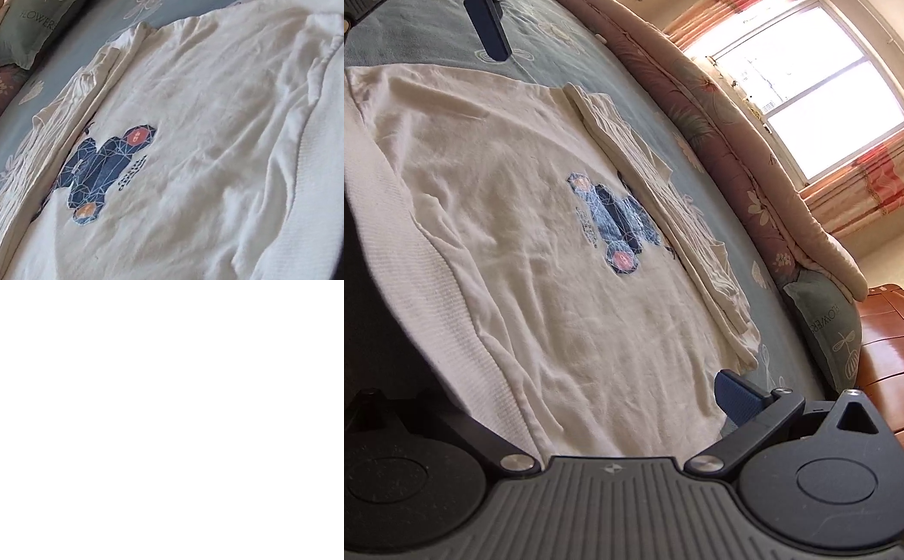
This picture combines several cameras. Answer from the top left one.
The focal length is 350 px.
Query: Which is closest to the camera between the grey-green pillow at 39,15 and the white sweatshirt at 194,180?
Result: the white sweatshirt
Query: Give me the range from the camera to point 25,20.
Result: approx. 93.4 centimetres
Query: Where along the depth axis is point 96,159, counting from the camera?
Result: approx. 32.4 centimetres
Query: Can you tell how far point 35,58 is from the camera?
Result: approx. 90.8 centimetres
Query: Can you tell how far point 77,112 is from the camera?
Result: approx. 41.6 centimetres
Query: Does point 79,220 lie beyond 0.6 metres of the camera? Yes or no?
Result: no
